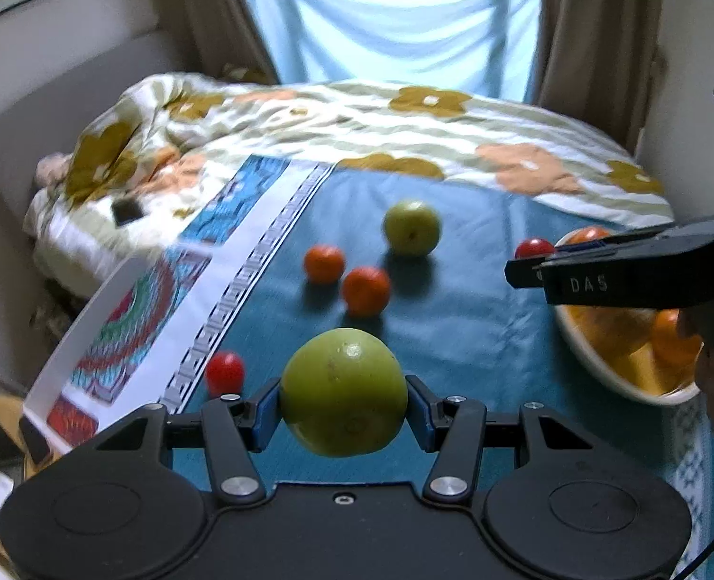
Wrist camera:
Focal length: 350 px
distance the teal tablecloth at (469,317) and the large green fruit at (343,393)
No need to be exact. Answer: Approx. 20 cm
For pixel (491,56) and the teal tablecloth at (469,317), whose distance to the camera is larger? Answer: Pixel (491,56)
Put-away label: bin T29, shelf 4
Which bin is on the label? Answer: The label says bin T29.
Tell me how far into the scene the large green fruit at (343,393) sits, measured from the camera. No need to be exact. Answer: Approx. 11 cm
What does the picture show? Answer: A robot gripper holds a round green fruit over a table with a teal cloth and other fruit, while another gripper reaches over a bowl and a bed with flowered bedding stands behind.
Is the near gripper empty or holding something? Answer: The near gripper is holding a round green fruit.
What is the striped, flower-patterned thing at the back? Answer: Bedding on a bed
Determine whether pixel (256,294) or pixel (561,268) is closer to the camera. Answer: Pixel (561,268)
